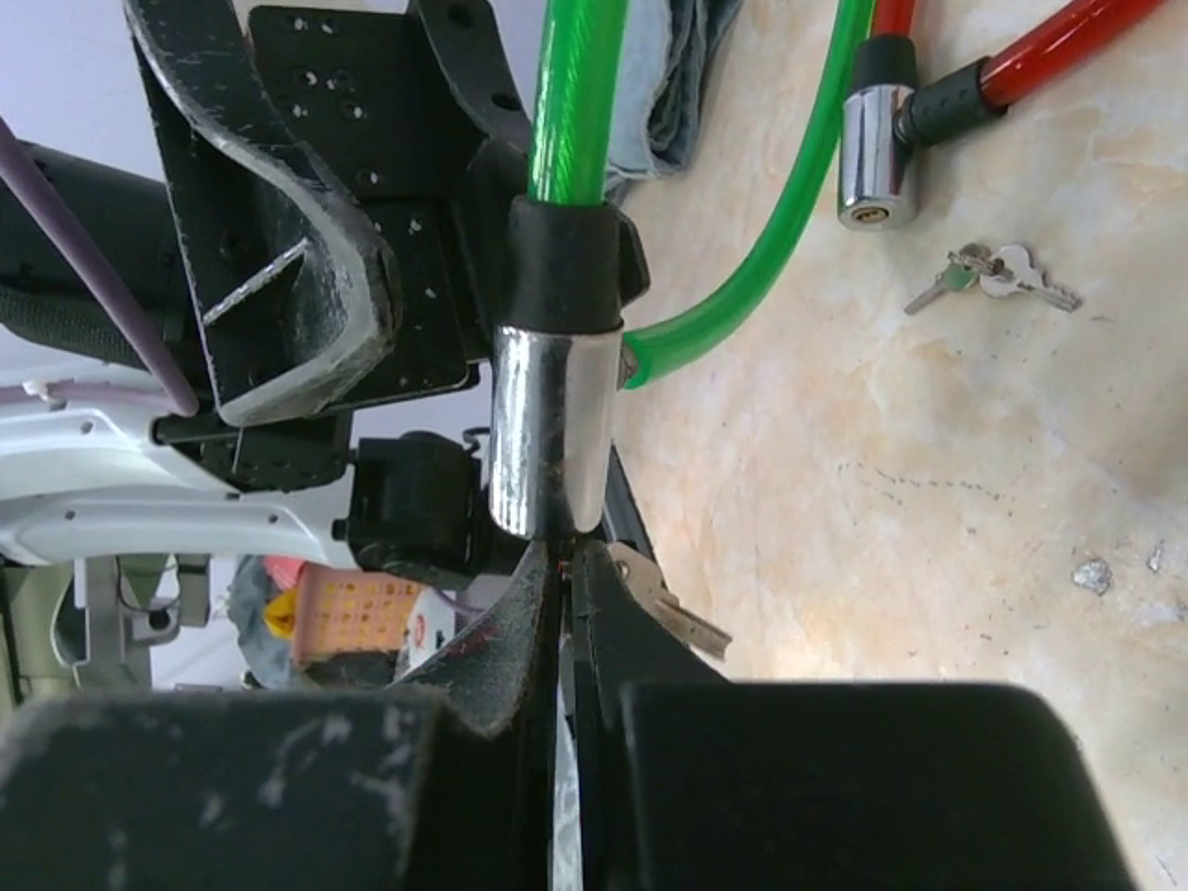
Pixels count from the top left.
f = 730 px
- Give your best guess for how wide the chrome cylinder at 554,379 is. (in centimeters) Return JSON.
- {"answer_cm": 2.0}
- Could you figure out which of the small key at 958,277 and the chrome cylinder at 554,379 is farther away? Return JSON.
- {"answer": "small key"}
